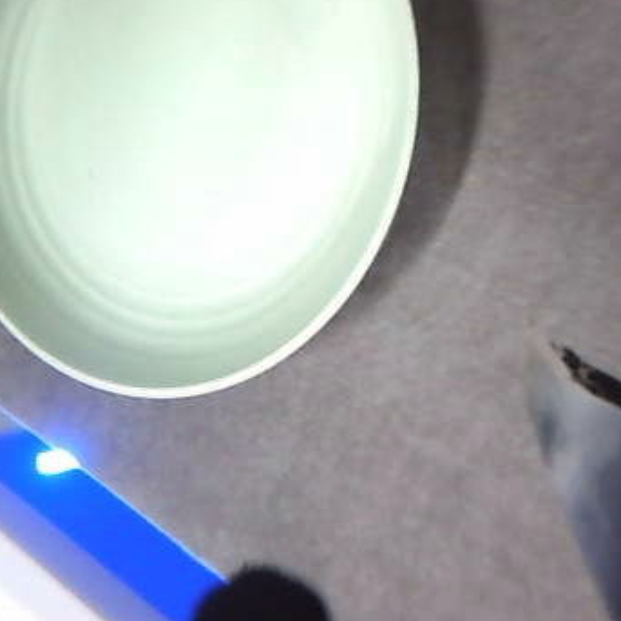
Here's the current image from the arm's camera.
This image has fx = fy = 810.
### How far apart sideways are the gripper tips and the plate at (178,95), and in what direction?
2.4 centimetres left to line up with the plate.

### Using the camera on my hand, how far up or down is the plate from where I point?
Roughly 0.4 centimetres up.

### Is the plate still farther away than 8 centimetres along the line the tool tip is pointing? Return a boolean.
true

